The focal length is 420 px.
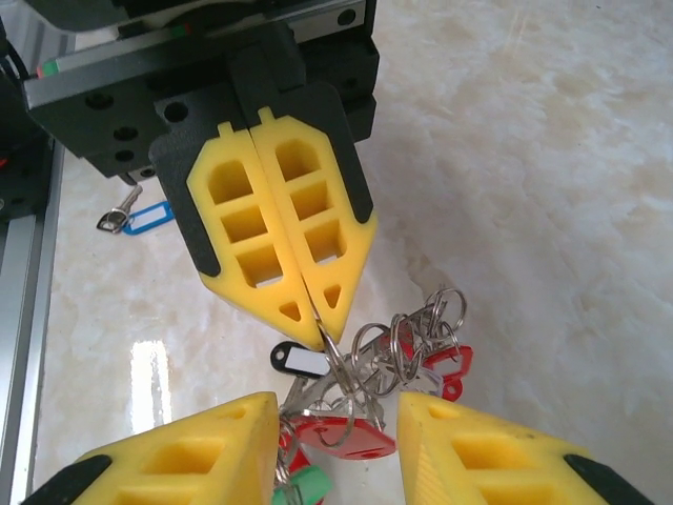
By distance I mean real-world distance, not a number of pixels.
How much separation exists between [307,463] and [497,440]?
19.2 centimetres

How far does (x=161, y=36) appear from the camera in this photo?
0.108m

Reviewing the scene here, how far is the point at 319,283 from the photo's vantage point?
11.2 cm

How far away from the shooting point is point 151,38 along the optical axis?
0.354ft

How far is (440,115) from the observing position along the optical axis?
1.313ft

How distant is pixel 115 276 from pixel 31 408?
0.102 metres

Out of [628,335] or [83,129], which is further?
[628,335]

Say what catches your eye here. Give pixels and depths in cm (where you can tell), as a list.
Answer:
- black tag [300,359]: 27.6 cm
- green tag [304,486]

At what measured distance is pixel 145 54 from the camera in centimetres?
10.6

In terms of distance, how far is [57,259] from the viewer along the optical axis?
1.073 ft

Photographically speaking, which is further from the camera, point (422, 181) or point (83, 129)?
point (422, 181)

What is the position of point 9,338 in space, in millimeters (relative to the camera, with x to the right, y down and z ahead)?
(-234, 58, 293)

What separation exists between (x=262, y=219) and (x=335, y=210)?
0.067 ft

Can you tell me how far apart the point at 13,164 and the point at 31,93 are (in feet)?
1.138

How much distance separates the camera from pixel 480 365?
0.270 m

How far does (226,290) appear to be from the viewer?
0.355 ft

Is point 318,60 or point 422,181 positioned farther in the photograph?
point 422,181

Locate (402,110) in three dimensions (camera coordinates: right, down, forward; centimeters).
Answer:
(6.4, -14.3, 40.5)
